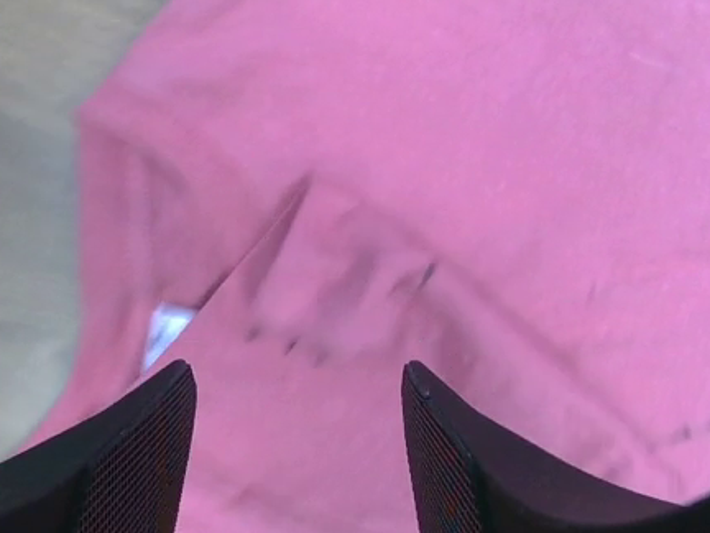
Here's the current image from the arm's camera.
more distant: the point at (659, 249) or the point at (556, 499): The point at (659, 249).
Euclidean the point at (132, 125)–the point at (464, 486): 20.4 centimetres.
depth of the point at (393, 370): 26.2 centimetres.
